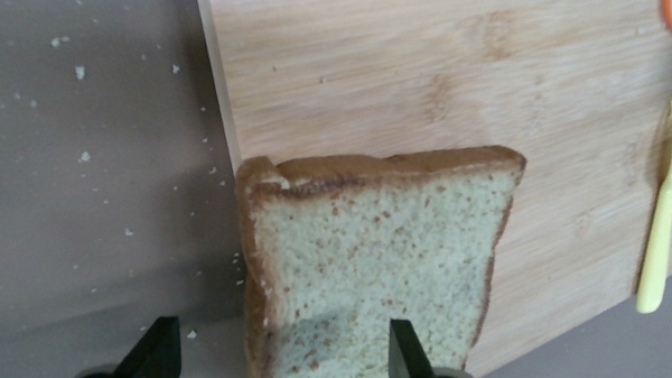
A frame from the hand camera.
### Alignment to the board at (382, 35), two components please: lateral and vertical.
3.3 cm to the right, 11.0 cm up

### Looking at this photo, what's the depth of the board?
Approx. 14.9 cm

